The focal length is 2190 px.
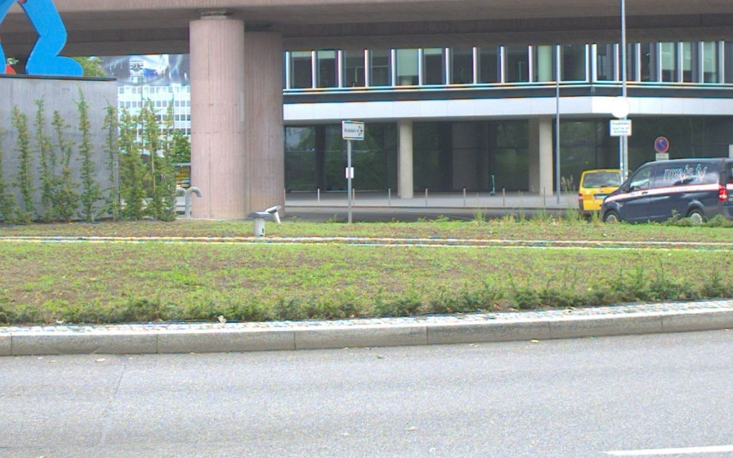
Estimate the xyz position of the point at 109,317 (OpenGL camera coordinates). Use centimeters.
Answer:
(-235, -80, -2002)

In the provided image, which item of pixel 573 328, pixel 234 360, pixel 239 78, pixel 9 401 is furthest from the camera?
pixel 239 78

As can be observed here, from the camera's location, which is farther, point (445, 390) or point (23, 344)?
point (23, 344)

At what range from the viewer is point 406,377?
55.2ft

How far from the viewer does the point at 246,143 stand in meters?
79.8

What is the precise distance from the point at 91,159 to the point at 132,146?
0.70 metres

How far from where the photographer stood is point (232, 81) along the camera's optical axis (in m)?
79.7

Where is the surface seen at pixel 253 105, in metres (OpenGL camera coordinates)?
(-4.12, 4.47, -79.84)

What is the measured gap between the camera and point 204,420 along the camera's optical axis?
46.6 ft

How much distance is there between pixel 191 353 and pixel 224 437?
5.24 meters

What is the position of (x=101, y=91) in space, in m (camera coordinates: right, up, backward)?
(-4.27, 2.20, -35.35)

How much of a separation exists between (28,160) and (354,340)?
16530mm

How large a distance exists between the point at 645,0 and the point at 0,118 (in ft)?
150

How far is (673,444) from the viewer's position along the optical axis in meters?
13.1

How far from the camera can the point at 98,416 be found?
47.5 ft

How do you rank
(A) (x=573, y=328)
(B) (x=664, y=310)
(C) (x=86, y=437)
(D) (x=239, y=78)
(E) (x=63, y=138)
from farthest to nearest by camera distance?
(D) (x=239, y=78) → (E) (x=63, y=138) → (B) (x=664, y=310) → (A) (x=573, y=328) → (C) (x=86, y=437)

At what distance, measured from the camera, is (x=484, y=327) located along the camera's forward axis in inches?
769

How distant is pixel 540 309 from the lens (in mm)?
21489

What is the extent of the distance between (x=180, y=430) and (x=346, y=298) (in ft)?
26.2

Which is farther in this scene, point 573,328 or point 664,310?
point 664,310

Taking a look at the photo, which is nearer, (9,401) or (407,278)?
(9,401)

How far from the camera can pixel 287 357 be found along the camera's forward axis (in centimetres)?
1843

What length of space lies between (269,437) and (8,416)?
1.99 m
